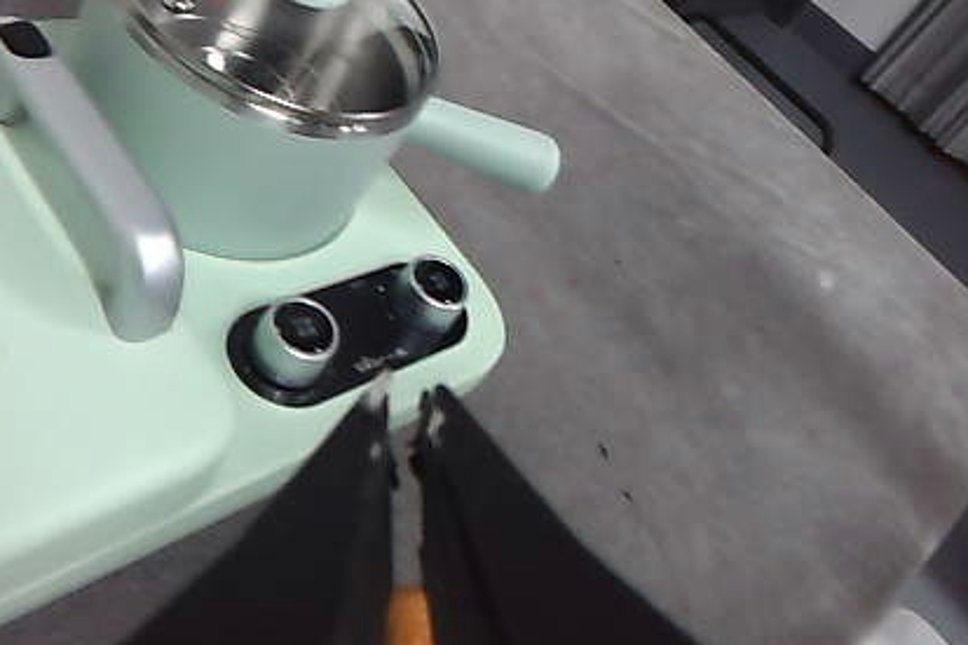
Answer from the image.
gripper has to go right for the small steamer seen at (x=254, y=106)? (Y/N)

N

Is the gripper going to be short of the small steamer seen at (x=254, y=106) even after moving 20 centimeters in the direction it points? (Y/N)

Y

